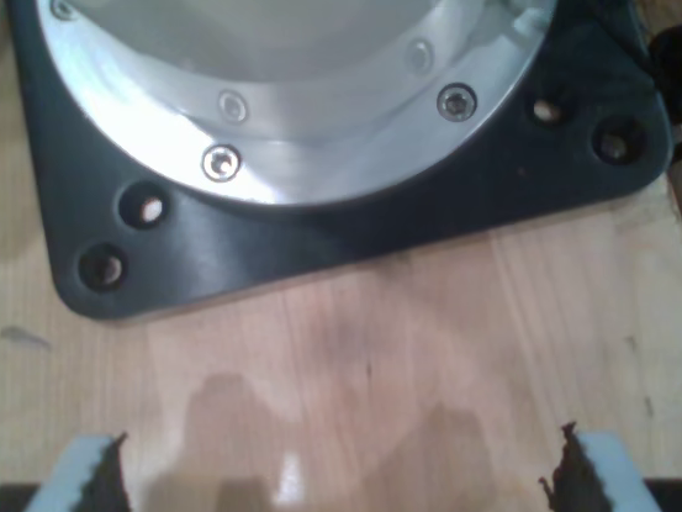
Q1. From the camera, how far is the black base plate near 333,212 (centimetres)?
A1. 17.4

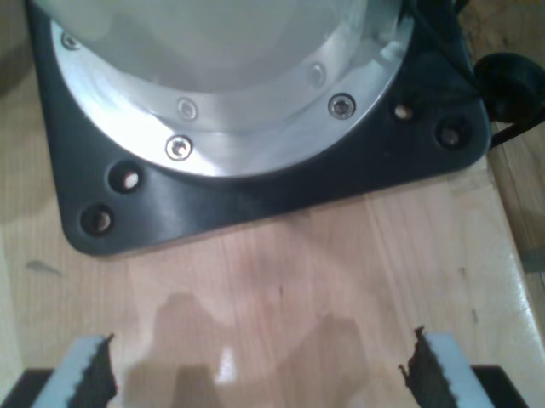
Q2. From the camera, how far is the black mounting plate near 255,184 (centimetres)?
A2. 17.4

